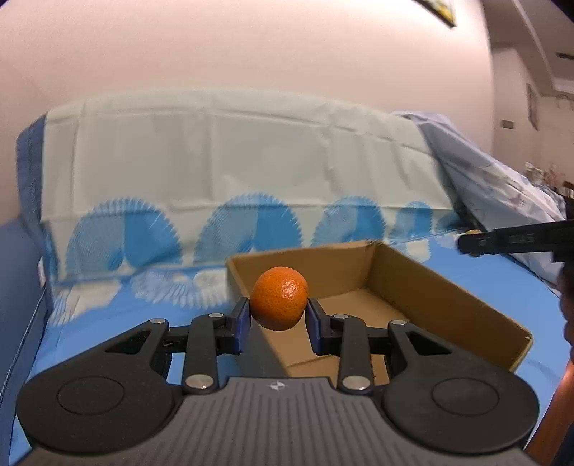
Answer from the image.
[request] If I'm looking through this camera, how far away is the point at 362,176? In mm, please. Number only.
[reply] 747
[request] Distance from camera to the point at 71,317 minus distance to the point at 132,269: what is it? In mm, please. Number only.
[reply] -142
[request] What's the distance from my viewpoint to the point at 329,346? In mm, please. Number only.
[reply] 99
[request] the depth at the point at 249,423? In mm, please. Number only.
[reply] 47
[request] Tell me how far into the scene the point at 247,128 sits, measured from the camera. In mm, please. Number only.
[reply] 588
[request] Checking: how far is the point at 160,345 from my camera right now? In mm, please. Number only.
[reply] 78
